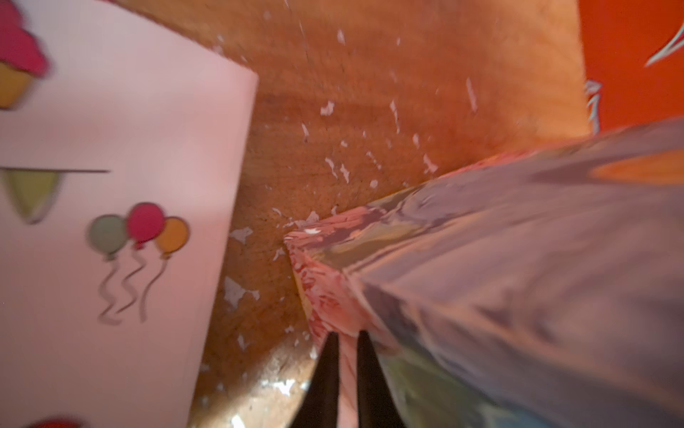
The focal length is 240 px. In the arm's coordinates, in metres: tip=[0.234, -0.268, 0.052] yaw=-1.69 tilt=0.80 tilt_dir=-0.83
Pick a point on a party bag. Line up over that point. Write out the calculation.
Party bag: pixel (110, 186)
Going straight down, the gripper lands at: (346, 342)
Offset right in the image ~ -0.076 m
Offset up in the image ~ 0.054 m
Image right, in the arm's axes = (cos(yaw), sin(yaw)) = (cos(-1.69), sin(-1.69)) = (-0.119, -0.993)
Image up, in the arm's axes = (-sin(yaw), cos(yaw)) = (0.993, -0.119)
Move = offset right * image right + offset up * image up = -0.076 * (-0.119, -0.993) + 0.054 * (0.993, -0.119) = (0.063, 0.069) m
New position = tip + move = (0.234, -0.268) + (0.063, 0.069) = (0.297, -0.199) m
Distance to move = sqrt(0.063**2 + 0.069**2) = 0.093 m
Lined up before moving (within 0.02 m)? 0.093 >= 0.02, so no
